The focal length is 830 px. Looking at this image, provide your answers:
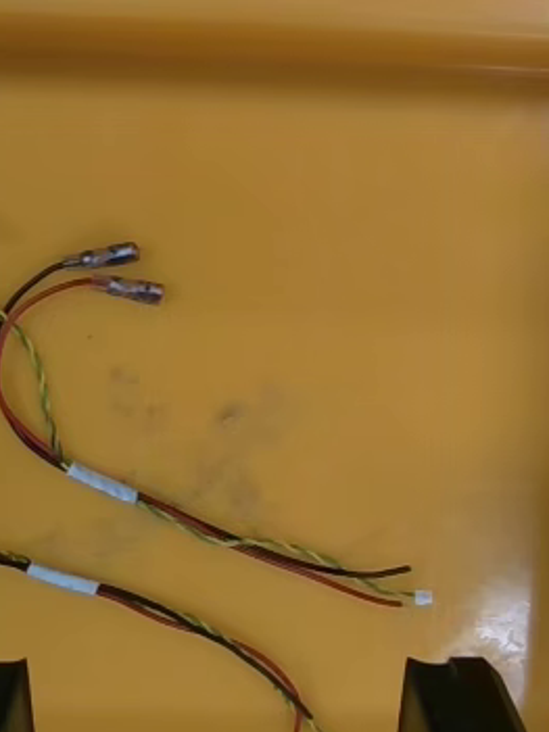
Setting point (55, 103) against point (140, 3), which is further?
point (55, 103)

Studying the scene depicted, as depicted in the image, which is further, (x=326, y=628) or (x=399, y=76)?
(x=326, y=628)

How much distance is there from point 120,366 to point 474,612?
0.493 feet

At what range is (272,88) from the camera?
23.5 centimetres

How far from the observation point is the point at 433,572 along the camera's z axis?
29.2cm

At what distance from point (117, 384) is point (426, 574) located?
12.4 cm

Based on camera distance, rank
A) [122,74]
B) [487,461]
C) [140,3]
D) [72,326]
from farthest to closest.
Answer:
1. [487,461]
2. [72,326]
3. [122,74]
4. [140,3]

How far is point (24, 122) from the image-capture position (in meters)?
0.231

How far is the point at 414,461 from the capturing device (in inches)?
10.94

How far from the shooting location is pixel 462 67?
0.772 ft

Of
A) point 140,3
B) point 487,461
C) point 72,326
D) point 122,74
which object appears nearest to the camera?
point 140,3

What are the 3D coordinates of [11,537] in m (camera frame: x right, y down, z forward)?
(-0.086, 0.056, 0.272)

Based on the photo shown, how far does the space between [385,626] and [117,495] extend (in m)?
0.104

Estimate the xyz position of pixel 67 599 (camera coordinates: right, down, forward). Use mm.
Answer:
(-70, 78, 281)

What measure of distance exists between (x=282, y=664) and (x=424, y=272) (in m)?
0.145

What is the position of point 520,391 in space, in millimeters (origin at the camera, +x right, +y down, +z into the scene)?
(79, 7, 274)

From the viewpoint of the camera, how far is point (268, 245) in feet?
0.819

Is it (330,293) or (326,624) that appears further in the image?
(326,624)

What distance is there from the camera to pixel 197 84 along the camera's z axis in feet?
0.762

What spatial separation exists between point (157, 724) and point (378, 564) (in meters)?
0.098

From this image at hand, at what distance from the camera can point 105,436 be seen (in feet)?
0.866

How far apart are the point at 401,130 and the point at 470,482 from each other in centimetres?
11.8

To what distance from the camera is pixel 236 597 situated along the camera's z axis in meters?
0.287
